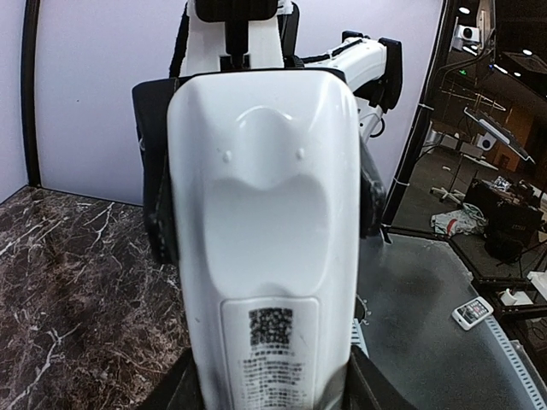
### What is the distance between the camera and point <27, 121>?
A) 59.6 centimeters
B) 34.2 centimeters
A)

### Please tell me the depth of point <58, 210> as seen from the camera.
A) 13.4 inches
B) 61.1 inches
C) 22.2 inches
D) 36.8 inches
C)

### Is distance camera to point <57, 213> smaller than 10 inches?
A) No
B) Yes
A)

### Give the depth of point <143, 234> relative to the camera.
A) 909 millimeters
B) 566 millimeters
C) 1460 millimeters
B)

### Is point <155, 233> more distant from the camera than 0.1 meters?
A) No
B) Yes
A)

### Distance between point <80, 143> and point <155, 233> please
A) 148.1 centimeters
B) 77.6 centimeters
B)

